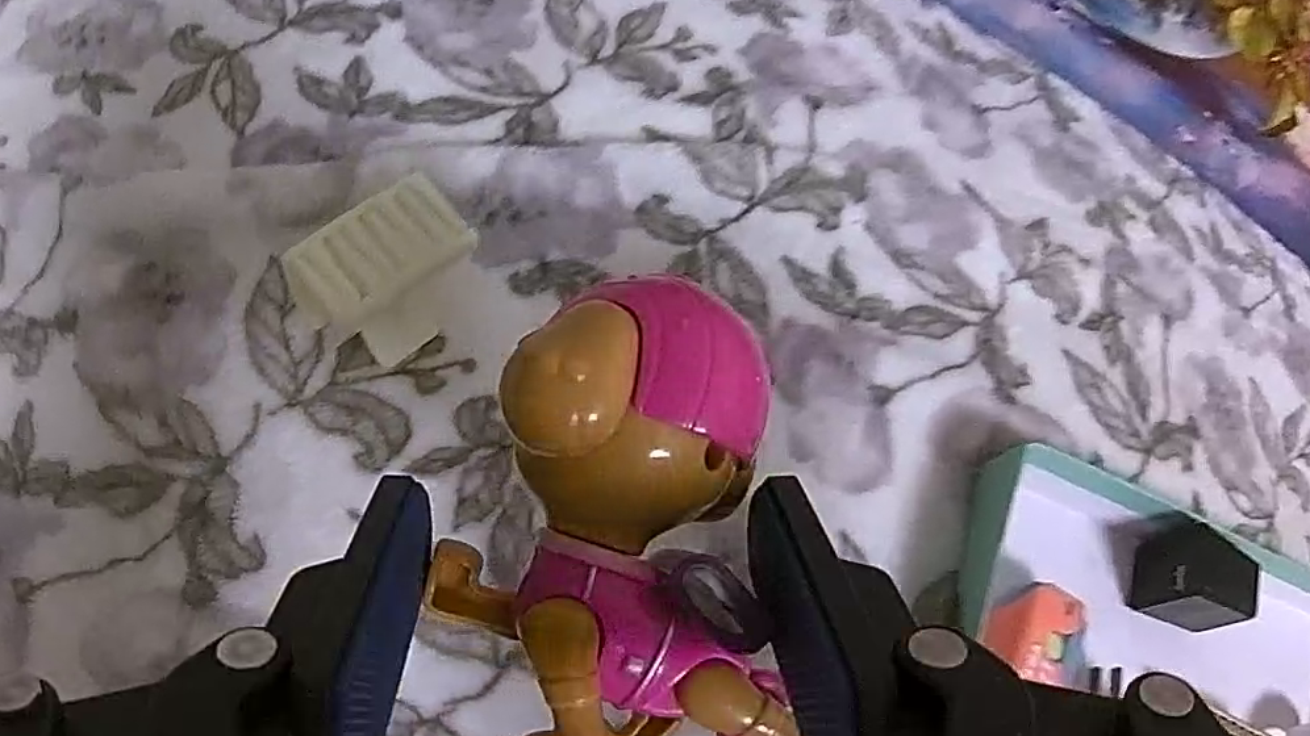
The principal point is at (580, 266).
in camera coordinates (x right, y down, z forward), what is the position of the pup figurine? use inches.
(0.3, 0.6, 3.9)

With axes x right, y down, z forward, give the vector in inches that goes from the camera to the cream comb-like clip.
(-2.4, -0.2, 8.6)

